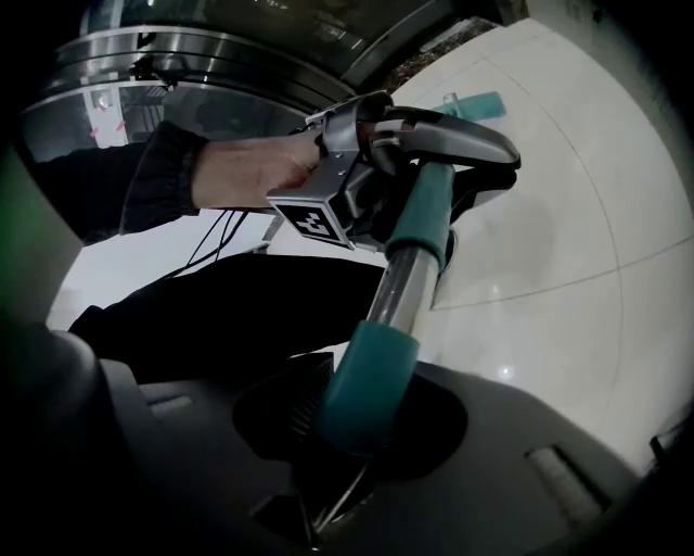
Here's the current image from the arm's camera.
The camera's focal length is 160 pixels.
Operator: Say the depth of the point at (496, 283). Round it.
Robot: The depth is 36 centimeters.
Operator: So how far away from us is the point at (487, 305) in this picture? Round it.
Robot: 37 centimeters or so.
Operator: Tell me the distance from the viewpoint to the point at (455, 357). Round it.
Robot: Close to 43 centimeters.
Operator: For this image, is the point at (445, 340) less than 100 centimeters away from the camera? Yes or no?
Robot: yes
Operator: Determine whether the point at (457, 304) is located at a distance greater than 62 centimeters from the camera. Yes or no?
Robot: no
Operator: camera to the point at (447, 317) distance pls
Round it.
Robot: 46 centimeters or so.
